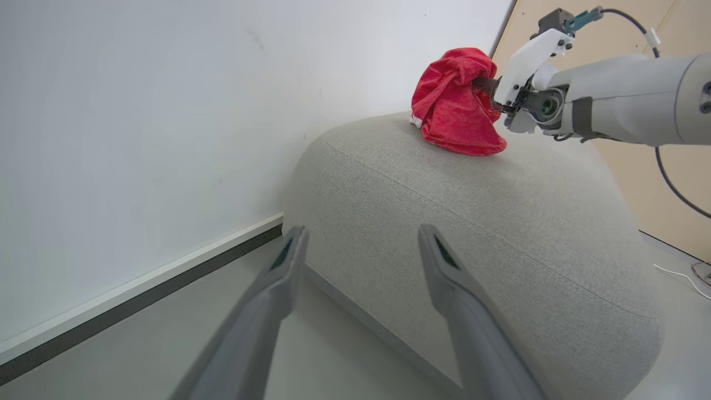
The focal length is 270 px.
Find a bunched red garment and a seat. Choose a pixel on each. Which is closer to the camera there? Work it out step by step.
Bunched red garment: at (453, 106), depth: about 41.8 cm
Seat: at (472, 210), depth: about 34.6 cm
Comparison: 34.6 < 41.8
Closer: seat
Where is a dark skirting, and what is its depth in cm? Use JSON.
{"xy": [143, 299], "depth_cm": 46.7}
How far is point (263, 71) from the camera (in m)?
0.440
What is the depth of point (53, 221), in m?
0.309
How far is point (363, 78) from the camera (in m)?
0.665
